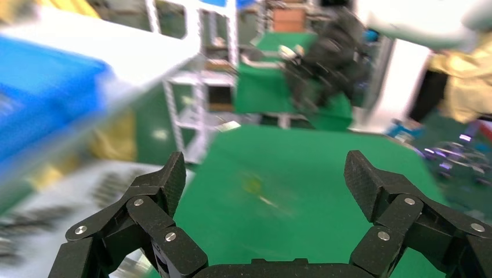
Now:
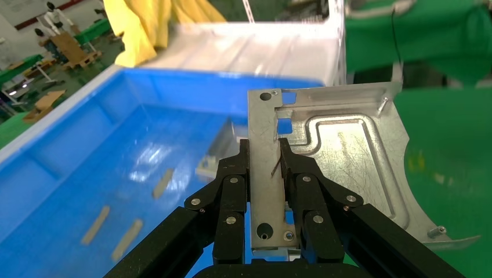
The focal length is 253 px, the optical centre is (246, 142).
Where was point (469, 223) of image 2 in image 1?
[281, 244]
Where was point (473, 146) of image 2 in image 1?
[302, 178]
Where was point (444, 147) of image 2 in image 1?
[282, 178]
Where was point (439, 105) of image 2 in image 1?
[288, 143]
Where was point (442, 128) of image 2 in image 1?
[285, 162]
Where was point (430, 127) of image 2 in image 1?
[276, 159]
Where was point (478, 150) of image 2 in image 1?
[305, 182]
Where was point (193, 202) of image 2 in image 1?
on the gripper
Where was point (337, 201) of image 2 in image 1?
on the gripper
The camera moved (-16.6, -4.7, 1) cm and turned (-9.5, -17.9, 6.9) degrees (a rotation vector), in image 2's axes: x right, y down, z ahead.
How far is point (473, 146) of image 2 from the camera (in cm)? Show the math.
In image 1: (302, 178)
Lens distortion: small
Corrected for the turn = (302, 178) rotated by (9.5, 17.9, -6.9) degrees = (395, 124)
Disparity in x = 395 - 473 = -78 px
Pixels from centre = 395 - 246 = 149 px
Depth = (focal length * move right - pixels from centre * move ahead) / disparity = (253 * (-16.6) - 149 * 1) / (-78) = (-4199.8 - 149) / (-78) = -4348.8 / (-78) = 55.8 cm
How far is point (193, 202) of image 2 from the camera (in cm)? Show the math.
In image 1: it moves with the camera, so can't triangulate
Depth by eye: about 10.9 cm
